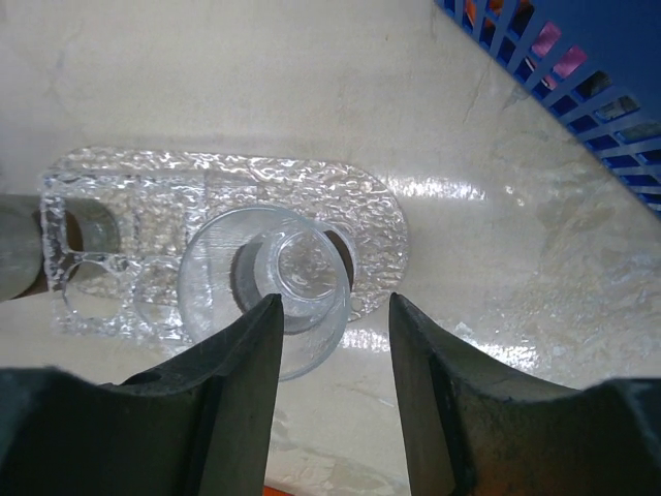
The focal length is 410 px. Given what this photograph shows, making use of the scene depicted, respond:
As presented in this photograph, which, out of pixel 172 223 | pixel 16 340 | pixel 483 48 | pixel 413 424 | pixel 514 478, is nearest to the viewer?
pixel 514 478

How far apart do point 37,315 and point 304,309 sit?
0.757 ft

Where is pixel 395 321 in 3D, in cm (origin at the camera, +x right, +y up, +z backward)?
(1.9, -2.2, -13.5)

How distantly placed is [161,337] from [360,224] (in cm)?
14.7

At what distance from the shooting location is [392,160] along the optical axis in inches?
11.07

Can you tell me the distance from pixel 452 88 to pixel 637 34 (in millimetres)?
138

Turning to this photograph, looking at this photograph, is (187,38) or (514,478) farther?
(187,38)

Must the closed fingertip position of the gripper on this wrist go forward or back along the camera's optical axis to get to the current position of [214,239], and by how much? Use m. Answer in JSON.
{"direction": "forward", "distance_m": 0.053}

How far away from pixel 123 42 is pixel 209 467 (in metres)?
0.333

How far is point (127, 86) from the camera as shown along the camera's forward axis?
30.3 cm

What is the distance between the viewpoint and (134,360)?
32.6cm

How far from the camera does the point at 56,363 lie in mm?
337

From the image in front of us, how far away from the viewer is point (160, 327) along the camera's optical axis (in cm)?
23.2

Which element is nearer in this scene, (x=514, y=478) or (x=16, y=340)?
(x=514, y=478)

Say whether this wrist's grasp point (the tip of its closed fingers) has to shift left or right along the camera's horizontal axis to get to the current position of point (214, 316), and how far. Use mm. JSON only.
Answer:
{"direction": "left", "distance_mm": 64}

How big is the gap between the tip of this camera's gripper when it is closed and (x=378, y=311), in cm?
14.9

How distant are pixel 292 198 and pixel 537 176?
16.7 centimetres

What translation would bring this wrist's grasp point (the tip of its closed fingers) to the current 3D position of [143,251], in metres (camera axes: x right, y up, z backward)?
(-0.110, 0.019, -0.081)

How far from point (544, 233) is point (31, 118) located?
0.395m

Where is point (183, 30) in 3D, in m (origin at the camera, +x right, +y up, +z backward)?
(-0.113, 0.163, -0.293)

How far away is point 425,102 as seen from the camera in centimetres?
27.4

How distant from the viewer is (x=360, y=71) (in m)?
0.278

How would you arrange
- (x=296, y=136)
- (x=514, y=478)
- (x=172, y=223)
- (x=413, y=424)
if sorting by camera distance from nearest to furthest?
(x=514, y=478) < (x=413, y=424) < (x=172, y=223) < (x=296, y=136)

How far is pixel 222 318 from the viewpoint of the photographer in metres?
0.218

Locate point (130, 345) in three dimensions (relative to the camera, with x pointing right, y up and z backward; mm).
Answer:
(-168, -74, -325)

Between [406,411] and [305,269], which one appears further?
[305,269]

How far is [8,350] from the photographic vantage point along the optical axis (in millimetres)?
342
